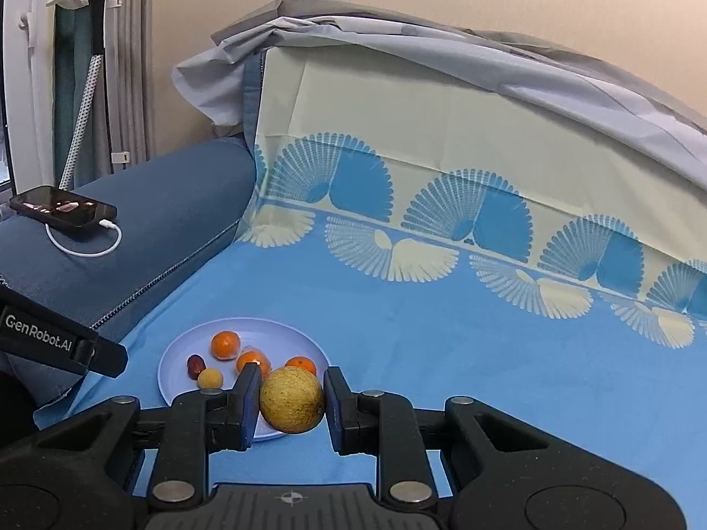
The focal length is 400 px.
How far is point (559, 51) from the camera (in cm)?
63.0
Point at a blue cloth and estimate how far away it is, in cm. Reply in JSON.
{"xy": [566, 379], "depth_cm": 47.3}
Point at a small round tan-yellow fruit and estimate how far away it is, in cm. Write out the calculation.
Location: (291, 396)
Endpoints: (291, 366), (291, 433)
Size in the image = 433 - 366 = 67 px
True size ≈ 2.2 cm
Depth = focal length * true size / size in the image = 400 * 2.2 / 67 = 13.1 cm
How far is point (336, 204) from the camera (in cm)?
82.2
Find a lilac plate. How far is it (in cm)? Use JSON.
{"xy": [283, 343], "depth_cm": 51.7}
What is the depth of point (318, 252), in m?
0.769
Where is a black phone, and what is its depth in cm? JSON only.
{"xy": [68, 211], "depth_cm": 45.1}
